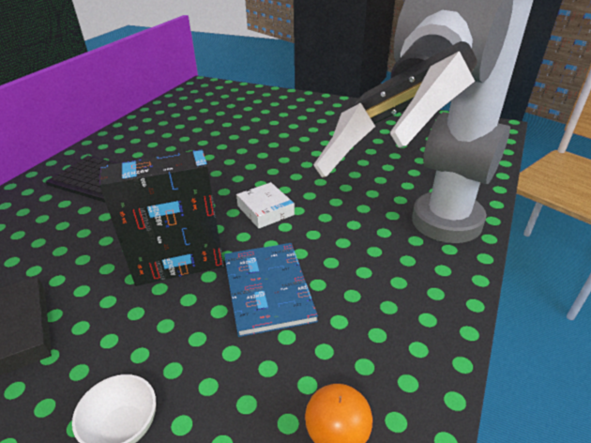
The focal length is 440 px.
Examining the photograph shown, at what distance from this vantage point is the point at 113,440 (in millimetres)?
496

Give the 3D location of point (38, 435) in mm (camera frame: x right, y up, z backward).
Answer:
(-313, -261, -504)

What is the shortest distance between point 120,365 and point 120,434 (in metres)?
0.104

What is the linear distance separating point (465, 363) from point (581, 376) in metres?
1.323

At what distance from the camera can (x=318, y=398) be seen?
477 mm

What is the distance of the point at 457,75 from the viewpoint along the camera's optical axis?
38.6cm

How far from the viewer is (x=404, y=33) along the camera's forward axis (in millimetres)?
526

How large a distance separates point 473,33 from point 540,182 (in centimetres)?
148.3

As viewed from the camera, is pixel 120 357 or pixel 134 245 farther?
pixel 134 245

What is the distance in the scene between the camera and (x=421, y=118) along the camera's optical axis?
36.2 cm

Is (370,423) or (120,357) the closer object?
(370,423)

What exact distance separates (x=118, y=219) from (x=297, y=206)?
36.8 cm

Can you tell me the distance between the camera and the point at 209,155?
1064mm

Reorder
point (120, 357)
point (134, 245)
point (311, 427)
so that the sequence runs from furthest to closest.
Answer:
1. point (134, 245)
2. point (120, 357)
3. point (311, 427)

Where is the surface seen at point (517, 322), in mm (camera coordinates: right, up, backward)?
(891, -410, -1780)

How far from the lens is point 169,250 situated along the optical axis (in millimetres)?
686

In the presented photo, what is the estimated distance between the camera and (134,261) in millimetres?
678

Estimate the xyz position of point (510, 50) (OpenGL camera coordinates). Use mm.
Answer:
(287, 228, -609)

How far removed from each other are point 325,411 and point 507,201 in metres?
0.624

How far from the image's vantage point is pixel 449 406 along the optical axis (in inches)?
21.06

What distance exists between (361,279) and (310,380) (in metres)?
0.208

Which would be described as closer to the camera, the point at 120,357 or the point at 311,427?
the point at 311,427

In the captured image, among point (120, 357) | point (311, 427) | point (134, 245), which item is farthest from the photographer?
point (134, 245)
